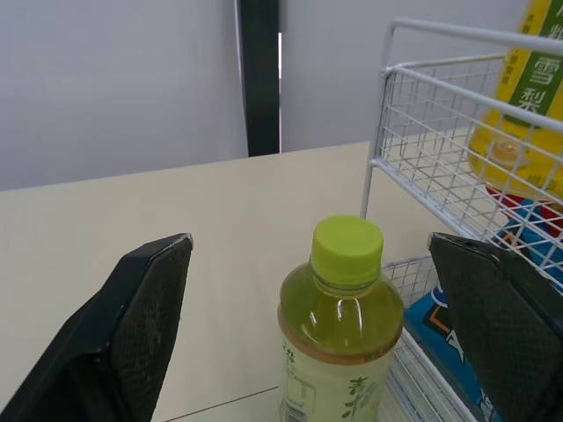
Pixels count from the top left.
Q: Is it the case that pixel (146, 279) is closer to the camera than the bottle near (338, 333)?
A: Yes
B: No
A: A
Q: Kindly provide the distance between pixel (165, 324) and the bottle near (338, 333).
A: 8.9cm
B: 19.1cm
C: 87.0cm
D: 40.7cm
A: A
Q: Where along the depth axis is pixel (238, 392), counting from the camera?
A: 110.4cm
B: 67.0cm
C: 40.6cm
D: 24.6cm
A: D
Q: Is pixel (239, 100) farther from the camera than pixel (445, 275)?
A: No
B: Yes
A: B
